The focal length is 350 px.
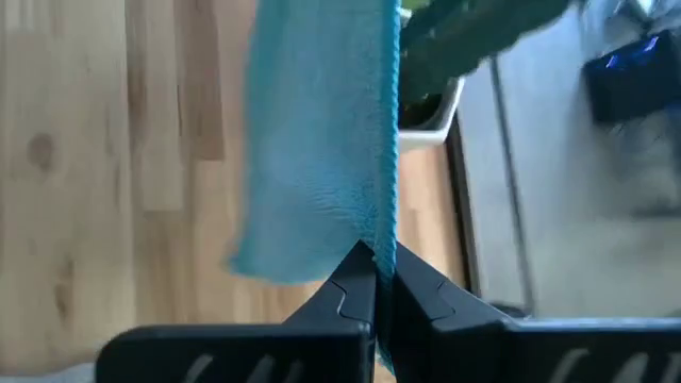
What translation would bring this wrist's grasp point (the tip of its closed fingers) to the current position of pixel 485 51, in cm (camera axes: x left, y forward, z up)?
(-8.8, 13.3, 11.8)

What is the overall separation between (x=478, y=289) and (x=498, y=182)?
1.527m

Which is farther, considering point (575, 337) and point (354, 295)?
point (354, 295)

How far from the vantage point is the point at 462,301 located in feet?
0.216

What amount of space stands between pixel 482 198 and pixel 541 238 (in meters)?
0.505

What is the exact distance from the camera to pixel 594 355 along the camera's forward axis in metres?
0.035

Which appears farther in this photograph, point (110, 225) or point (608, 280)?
point (608, 280)

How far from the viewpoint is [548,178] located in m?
2.110

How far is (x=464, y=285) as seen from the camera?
0.506 m

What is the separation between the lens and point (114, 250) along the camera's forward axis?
309 mm

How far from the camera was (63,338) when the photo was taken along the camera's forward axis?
28.4 cm

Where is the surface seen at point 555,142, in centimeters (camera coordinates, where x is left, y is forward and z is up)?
(-134.1, 220.1, 32.3)

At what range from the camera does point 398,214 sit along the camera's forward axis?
1.531 ft

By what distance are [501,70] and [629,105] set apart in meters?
0.905

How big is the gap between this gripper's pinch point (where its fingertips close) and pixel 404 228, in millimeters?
367

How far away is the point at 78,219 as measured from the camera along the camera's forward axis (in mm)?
300

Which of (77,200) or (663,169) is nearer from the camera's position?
(77,200)

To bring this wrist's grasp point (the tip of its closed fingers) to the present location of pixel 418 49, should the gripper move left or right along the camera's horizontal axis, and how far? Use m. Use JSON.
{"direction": "right", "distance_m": 0.045}

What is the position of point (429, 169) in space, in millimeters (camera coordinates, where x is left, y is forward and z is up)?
(-120, 502, 33)

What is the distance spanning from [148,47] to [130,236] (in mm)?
190

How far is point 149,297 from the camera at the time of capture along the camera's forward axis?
31.7cm

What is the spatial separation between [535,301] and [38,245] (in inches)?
84.40

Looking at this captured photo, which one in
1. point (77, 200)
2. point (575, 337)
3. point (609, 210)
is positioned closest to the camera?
point (575, 337)

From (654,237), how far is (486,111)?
190.4 cm

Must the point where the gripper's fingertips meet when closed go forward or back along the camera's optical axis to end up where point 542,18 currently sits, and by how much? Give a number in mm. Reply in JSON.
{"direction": "forward", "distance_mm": 105}

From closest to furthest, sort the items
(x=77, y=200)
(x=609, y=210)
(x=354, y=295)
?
(x=354, y=295), (x=77, y=200), (x=609, y=210)

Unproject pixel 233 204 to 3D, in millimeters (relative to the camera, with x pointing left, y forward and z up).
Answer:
(119, 365, -13)
